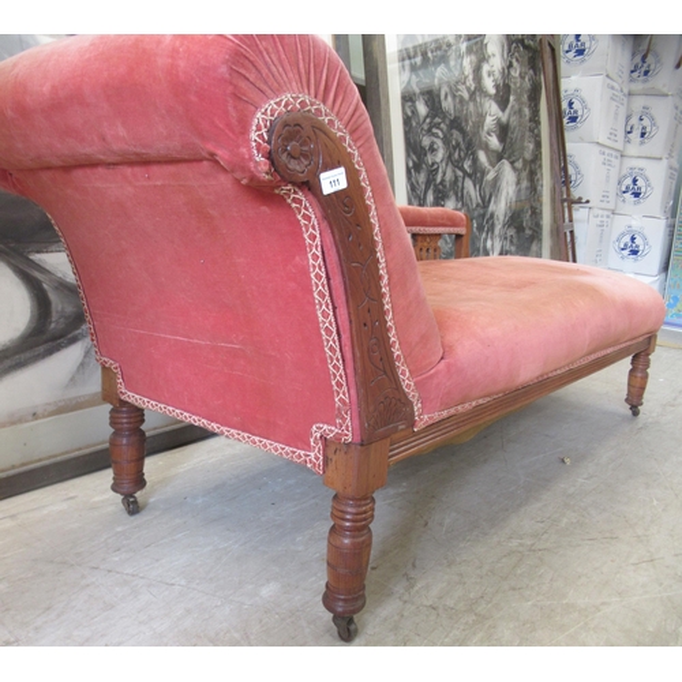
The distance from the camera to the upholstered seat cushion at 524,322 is 238 centimeters.
